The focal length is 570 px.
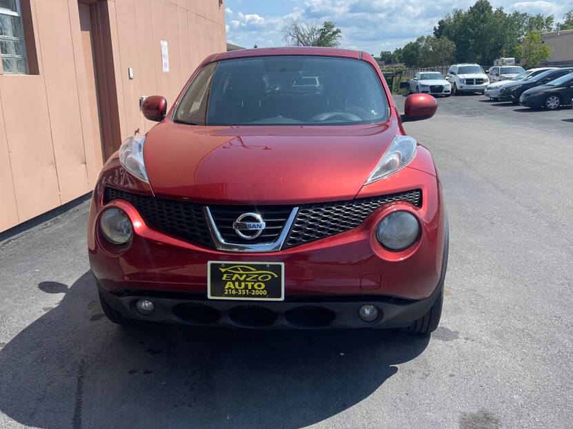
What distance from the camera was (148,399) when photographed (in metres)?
2.81

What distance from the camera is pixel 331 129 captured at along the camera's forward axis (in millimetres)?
3428

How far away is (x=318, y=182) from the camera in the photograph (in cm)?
267

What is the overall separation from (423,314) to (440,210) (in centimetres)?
52

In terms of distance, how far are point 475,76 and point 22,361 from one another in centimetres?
3200

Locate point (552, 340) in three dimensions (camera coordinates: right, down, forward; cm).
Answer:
(155, 74, 337)

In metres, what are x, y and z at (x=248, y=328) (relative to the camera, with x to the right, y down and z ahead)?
(-0.18, 0.55, 2.77)

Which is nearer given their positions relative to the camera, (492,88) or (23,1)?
(23,1)

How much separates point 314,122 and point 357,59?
3.05 feet

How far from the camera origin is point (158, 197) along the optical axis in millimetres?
2752

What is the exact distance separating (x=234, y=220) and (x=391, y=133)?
1187mm

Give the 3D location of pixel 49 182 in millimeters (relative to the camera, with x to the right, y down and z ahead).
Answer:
(-2494, -336, 5976)

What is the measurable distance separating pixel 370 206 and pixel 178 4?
950 cm

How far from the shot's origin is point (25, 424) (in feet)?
8.48

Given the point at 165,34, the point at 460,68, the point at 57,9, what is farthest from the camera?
the point at 460,68

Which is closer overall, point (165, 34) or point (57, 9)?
point (57, 9)

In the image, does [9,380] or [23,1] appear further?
[23,1]

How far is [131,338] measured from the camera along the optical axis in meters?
3.43

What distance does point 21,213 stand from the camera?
5.45m

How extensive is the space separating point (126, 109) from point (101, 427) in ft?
21.1

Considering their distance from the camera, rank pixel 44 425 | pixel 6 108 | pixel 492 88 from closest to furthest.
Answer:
pixel 44 425
pixel 6 108
pixel 492 88

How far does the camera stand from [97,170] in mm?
7474

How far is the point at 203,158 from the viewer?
2.93 meters
